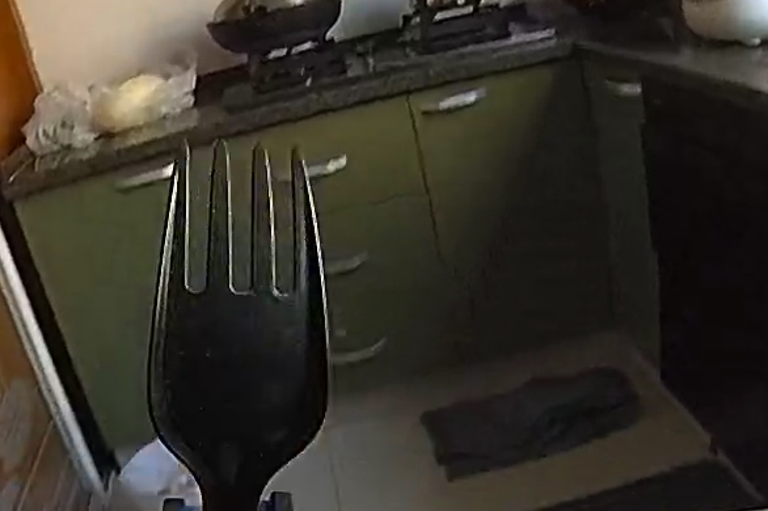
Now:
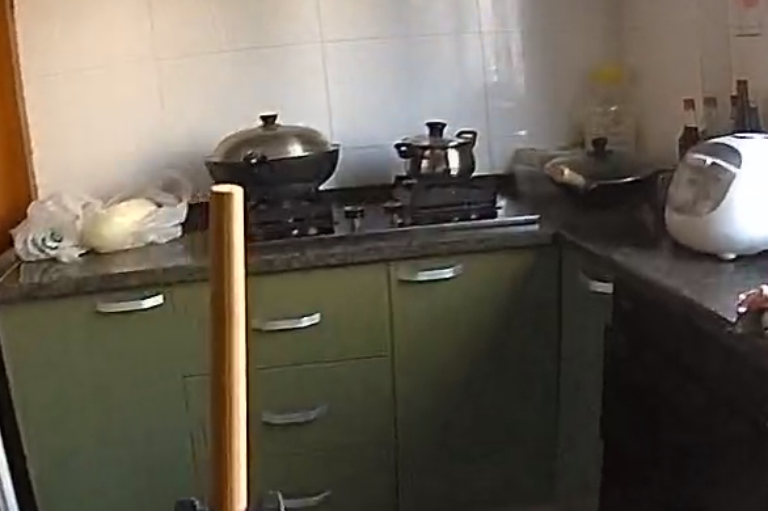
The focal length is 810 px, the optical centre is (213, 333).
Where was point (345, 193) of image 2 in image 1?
[354, 41]
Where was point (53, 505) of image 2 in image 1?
[105, 401]
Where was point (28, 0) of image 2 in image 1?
out of view
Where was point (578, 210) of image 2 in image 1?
[593, 24]
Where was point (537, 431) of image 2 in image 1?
[587, 254]
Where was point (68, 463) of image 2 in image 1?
[114, 350]
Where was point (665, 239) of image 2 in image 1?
[686, 39]
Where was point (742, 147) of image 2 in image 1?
out of view
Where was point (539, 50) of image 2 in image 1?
out of view
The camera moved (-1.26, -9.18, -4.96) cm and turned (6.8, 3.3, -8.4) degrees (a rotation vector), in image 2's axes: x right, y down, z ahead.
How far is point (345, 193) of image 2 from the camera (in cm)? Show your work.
In image 1: (354, 41)
Lens distortion: too large to triangulate
Depth ≈ 209.3 cm
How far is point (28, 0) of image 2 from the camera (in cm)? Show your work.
In image 1: out of view, so can't triangulate
Depth ≈ 207.5 cm
